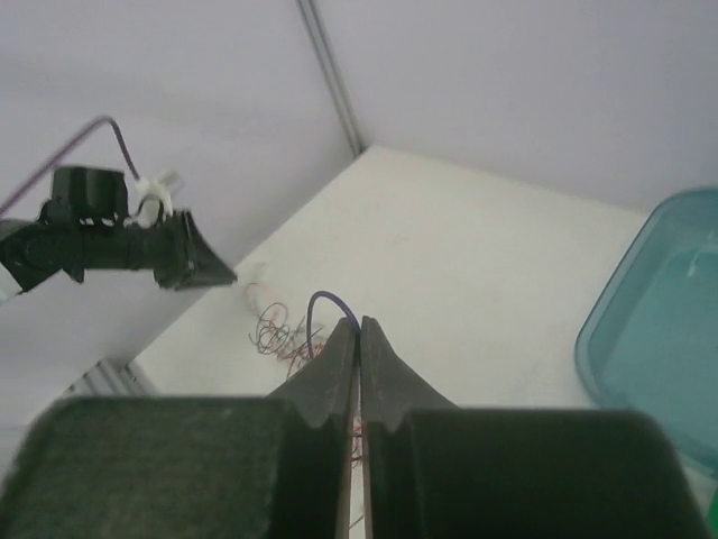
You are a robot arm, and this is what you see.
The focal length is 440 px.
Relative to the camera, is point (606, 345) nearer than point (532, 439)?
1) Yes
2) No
2
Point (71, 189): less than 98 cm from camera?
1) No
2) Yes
2
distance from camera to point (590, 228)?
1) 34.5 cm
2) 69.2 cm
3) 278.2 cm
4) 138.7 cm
2
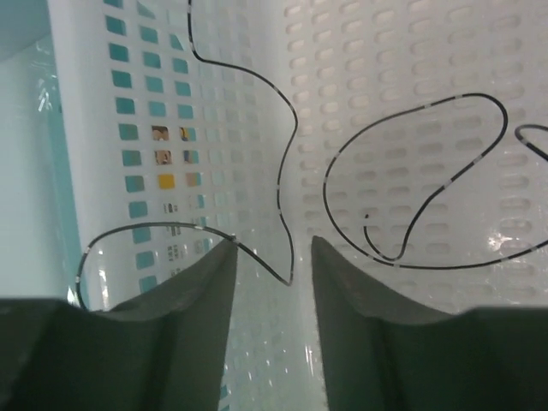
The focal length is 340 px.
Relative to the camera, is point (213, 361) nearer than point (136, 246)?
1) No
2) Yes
2
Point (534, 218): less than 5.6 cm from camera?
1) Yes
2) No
2
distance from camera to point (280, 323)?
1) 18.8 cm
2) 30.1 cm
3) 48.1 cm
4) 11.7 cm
1
